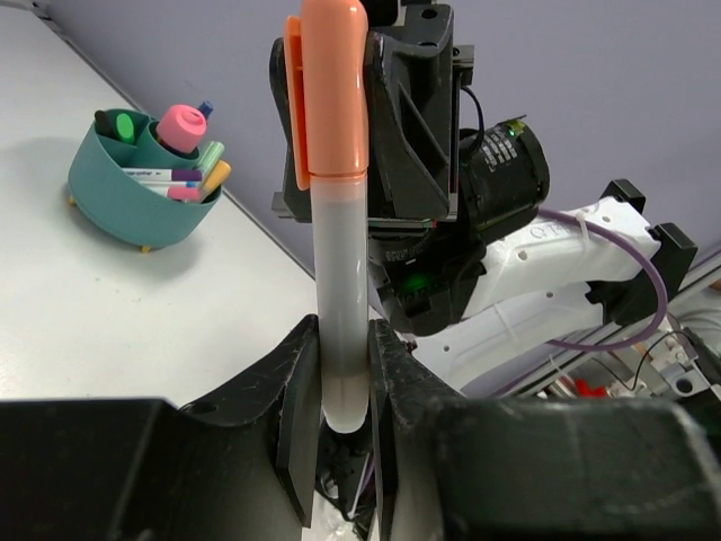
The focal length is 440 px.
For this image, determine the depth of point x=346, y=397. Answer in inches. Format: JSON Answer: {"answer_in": 5.3}
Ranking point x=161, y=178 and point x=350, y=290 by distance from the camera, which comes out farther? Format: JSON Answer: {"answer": "point x=161, y=178"}
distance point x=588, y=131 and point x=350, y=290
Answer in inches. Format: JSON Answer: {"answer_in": 25.4}
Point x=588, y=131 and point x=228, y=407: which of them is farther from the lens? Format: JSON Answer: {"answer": "point x=588, y=131"}
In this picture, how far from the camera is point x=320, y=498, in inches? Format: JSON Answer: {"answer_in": 3.5}
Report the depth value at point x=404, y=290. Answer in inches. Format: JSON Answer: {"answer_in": 11.7}
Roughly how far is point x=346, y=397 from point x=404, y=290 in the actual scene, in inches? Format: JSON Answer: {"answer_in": 6.7}
